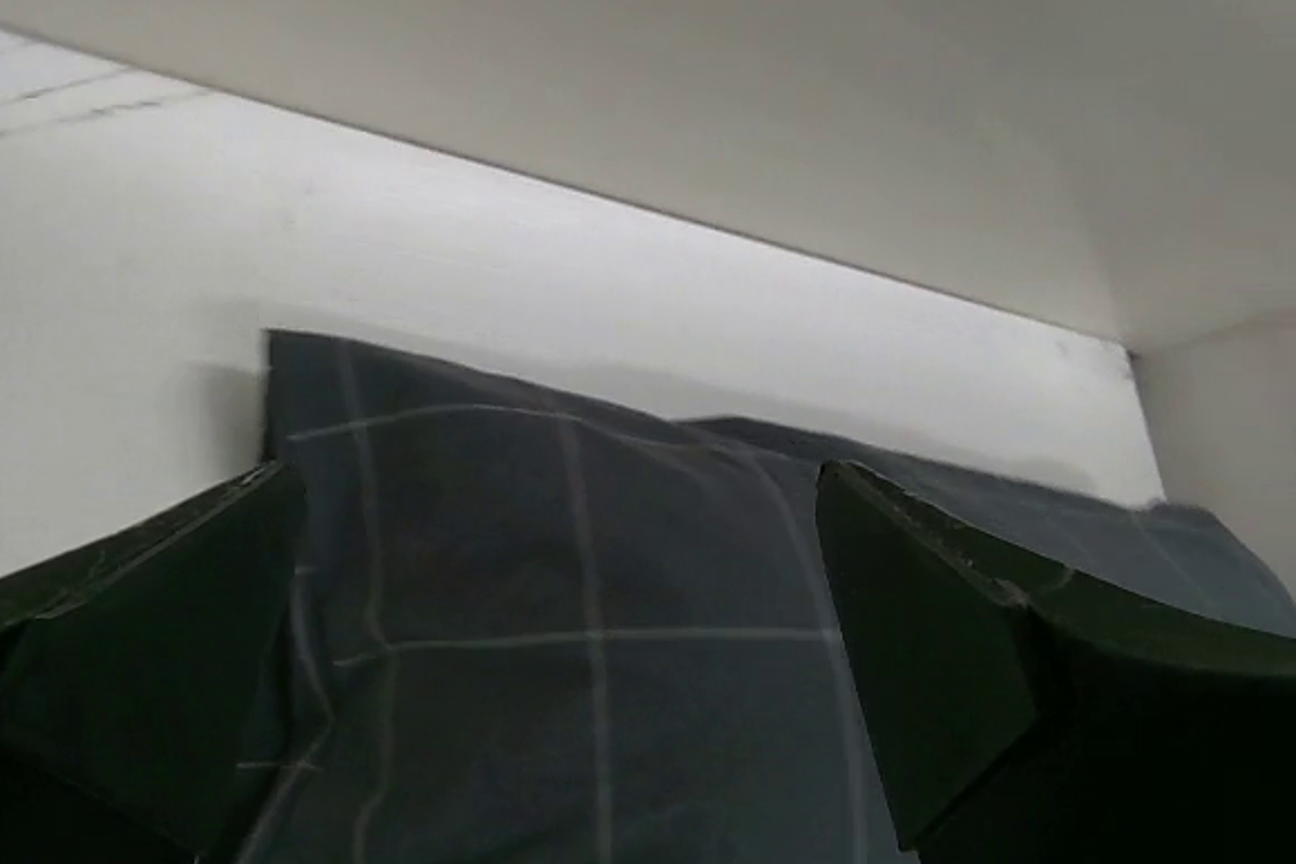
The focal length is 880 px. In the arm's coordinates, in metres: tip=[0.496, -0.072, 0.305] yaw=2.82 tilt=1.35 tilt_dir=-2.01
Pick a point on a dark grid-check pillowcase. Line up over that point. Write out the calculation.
Dark grid-check pillowcase: at (573, 695)
Spot straight below the gripper: (246, 665)
Error right in the image ≈ 0.086 m
Error up in the image ≈ -0.019 m
Image right, in the arm's axes = (cos(yaw), sin(yaw)) = (cos(2.82), sin(2.82)) = (-0.949, 0.316)
Image up, in the arm's axes = (-sin(yaw), cos(yaw)) = (-0.316, -0.949)
Move = error right * image right + error up * image up = 0.086 * (-0.949, 0.316) + (-0.019) * (-0.316, -0.949) = (-0.076, 0.045) m
Target = tip + move = (0.496, -0.072) + (-0.076, 0.045) = (0.420, -0.027) m
Length of the move = sqrt((-0.076)^2 + 0.045^2) = 0.088 m
Lined up to begin with (within 0.02 m)? 0.088 >= 0.02, so no
